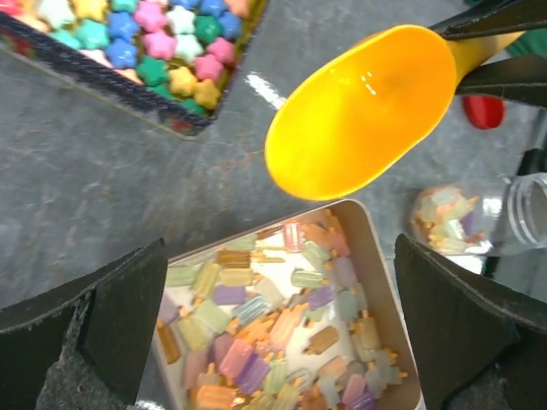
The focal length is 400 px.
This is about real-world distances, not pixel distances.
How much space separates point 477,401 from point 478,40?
194mm

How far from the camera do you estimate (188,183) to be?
12.57 inches

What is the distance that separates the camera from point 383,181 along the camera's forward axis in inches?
16.08

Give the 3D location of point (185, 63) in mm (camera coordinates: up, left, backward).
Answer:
(115, 71, -320)

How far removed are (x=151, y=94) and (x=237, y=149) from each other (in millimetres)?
97

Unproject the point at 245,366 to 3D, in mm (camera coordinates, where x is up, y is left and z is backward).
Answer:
(-124, 22, -306)

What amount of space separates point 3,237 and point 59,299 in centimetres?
21.3

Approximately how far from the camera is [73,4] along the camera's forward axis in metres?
0.285

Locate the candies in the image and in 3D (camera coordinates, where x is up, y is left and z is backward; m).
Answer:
(278, 349), at (-0.118, -0.004, -0.325)

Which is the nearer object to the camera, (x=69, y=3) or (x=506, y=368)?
(x=506, y=368)

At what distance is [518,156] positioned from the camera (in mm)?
515

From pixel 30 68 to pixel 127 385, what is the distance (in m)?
0.257

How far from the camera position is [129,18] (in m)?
0.298

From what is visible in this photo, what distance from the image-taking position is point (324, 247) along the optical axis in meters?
0.363

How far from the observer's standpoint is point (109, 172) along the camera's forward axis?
11.60 inches

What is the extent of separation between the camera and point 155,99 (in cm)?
26.8

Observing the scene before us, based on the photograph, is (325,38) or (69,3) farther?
(325,38)

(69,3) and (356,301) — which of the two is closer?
(69,3)
